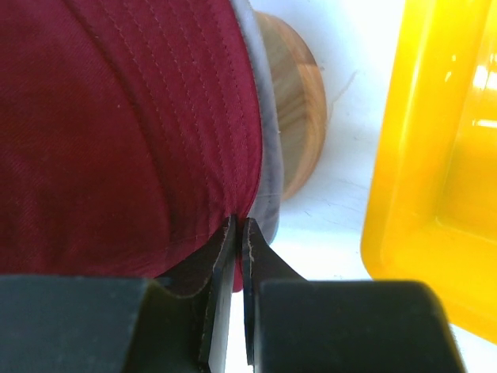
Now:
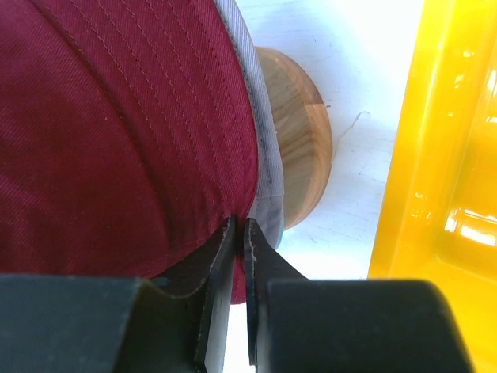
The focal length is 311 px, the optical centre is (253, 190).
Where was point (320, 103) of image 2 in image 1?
[313, 64]
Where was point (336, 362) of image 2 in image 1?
on the gripper
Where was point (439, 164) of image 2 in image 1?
[437, 111]
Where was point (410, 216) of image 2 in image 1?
[406, 164]
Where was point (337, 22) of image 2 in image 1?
out of view
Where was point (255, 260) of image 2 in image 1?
on the gripper
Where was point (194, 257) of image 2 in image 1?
on the gripper
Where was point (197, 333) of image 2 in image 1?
on the gripper
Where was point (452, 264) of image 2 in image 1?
[451, 227]
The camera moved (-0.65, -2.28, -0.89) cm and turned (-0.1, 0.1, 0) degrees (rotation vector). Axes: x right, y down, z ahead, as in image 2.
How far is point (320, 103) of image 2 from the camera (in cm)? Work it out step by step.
Same point in image 1: (313, 64)
Lens distortion: small
Without the rotation = (313, 64) rotated by (0.1, -0.1, 0) degrees = (312, 63)
Parallax in y = 63 - 103 = -40 px
Pixels from centre = 63 - 190 = -127 px
Depth = (focal length * move down - pixels from centre * move ahead) / parallax = (311 * (-2.28) - (-127) * (-0.89)) / (-40) = (-709.08 - 113.03) / (-40) = -822.11 / (-40) = 20.6 cm
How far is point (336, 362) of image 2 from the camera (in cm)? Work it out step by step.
Same point in image 1: it moves with the camera, so can't triangulate
Estimated depth: about 3.0 cm
